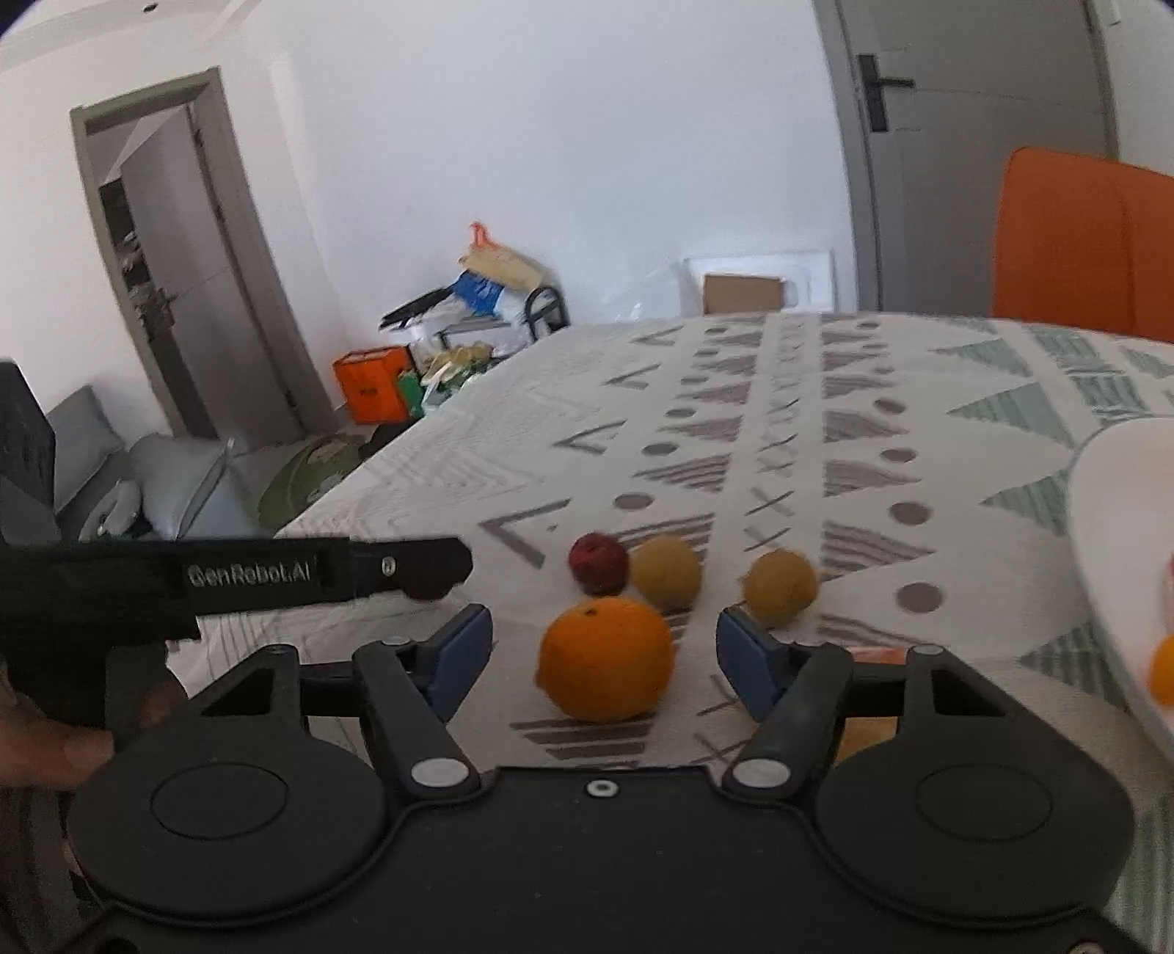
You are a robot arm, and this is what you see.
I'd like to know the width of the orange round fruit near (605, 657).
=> 4cm
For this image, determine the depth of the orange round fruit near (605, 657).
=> 15cm
